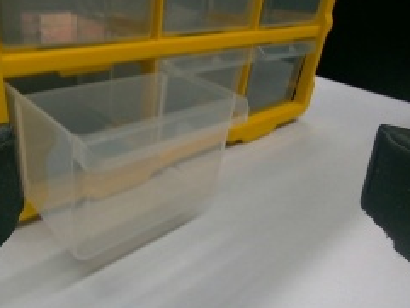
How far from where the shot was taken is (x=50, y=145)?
184mm

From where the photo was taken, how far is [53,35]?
22.1cm

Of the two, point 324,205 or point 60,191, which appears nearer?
point 60,191

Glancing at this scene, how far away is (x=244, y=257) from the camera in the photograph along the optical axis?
0.26m

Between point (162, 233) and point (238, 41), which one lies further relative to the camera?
point (238, 41)

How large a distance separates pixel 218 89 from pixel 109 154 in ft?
0.34

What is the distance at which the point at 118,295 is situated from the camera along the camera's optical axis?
21.7 centimetres

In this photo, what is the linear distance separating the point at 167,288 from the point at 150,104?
0.13 meters

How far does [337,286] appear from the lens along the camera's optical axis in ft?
0.83

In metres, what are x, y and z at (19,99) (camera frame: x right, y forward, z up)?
(-0.102, 0.194, 0.030)

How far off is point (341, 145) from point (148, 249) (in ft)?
0.95

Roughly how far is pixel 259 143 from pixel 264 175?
0.229 feet

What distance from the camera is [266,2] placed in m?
0.36

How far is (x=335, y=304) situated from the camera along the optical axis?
239mm

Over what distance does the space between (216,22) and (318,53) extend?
0.18 metres

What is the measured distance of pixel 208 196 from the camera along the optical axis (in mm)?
276

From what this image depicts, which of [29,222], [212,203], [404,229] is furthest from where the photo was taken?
[212,203]

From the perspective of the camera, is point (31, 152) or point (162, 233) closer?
point (31, 152)

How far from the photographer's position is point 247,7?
344mm

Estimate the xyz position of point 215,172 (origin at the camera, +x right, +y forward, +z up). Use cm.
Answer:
(0.7, 26.6, -1.3)

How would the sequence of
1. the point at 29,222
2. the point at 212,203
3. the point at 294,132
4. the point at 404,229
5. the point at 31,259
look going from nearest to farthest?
the point at 404,229
the point at 31,259
the point at 29,222
the point at 212,203
the point at 294,132

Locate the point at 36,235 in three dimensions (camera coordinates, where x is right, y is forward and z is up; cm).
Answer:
(-11.8, 24.8, -5.7)

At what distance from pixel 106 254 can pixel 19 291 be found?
5.8cm
